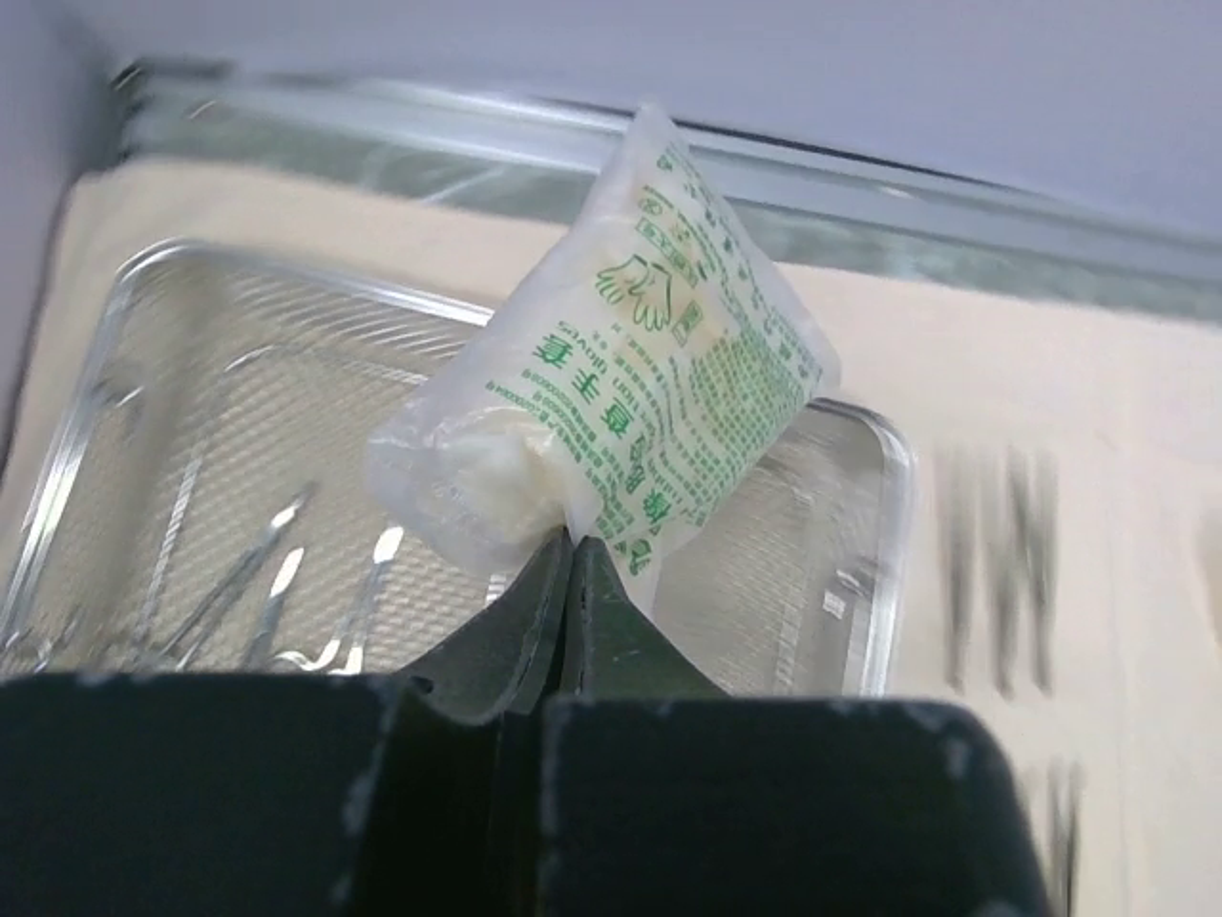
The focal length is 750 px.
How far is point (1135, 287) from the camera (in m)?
0.450
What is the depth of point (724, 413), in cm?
16.6
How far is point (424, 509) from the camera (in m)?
0.143
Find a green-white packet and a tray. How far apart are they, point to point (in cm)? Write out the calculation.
Green-white packet: at (655, 354), depth ≈ 14.9 cm
Tray: at (239, 377), depth ≈ 35.6 cm
Gap in the image plane ≈ 18.7 cm
Depth gap = 35.6 − 14.9 = 20.7 cm
Distance = √(gap in the image plane² + depth gap²) = √(18.7² + 20.7²) = 27.9 cm
